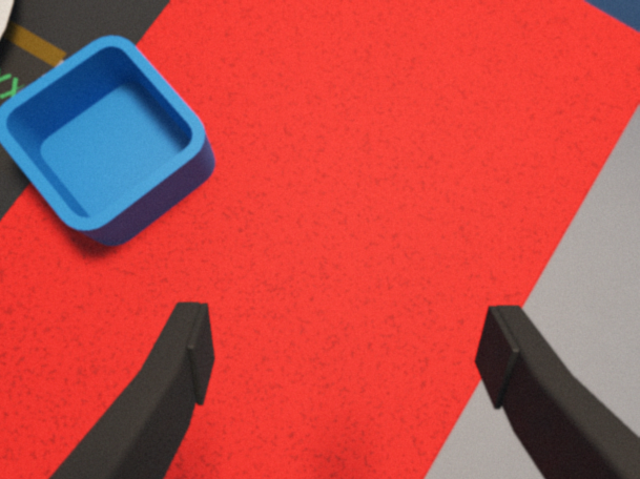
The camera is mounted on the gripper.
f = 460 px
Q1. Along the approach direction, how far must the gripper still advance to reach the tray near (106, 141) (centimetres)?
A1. 20.2 centimetres

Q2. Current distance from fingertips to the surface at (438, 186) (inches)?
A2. 8.3 inches

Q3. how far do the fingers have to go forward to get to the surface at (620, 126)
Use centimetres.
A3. 22.9 centimetres

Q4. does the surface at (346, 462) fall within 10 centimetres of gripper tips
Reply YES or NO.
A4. NO

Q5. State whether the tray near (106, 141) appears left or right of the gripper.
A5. Left

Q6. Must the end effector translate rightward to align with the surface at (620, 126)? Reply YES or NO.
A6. YES

